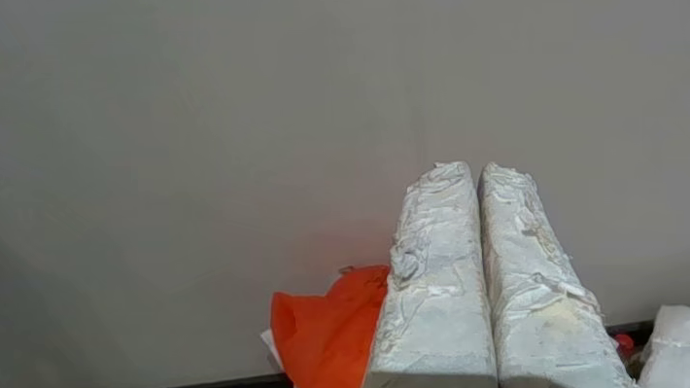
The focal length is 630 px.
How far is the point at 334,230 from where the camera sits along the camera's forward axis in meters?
0.79

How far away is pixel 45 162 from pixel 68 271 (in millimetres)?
168

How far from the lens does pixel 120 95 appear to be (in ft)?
2.18

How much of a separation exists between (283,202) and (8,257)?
0.34m

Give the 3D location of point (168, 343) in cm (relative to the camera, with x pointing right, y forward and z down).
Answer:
(-24.6, 91.5, 21.2)

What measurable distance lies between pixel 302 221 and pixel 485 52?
0.30 metres

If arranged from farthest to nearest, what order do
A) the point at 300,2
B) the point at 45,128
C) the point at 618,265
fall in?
1. the point at 618,265
2. the point at 45,128
3. the point at 300,2

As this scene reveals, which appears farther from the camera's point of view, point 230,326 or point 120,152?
point 230,326

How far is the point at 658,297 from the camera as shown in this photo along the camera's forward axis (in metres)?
0.90

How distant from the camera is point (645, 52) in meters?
0.64

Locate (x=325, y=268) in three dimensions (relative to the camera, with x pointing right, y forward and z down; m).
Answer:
(-0.025, 0.830, 0.099)

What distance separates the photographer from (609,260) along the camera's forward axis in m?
0.84

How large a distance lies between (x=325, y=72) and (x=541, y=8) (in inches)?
8.87

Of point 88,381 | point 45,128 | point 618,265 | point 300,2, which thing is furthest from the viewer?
point 88,381

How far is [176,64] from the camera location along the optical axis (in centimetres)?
64.3

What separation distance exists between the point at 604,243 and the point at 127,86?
613 millimetres

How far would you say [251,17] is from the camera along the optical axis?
2.018 feet

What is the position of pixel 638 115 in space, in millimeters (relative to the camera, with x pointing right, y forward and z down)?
(336, 693, -90)

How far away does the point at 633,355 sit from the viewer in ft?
2.98

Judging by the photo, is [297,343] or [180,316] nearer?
[297,343]

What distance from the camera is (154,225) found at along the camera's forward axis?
773 mm

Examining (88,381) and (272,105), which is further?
(88,381)

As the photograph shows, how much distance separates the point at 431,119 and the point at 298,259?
25.8cm
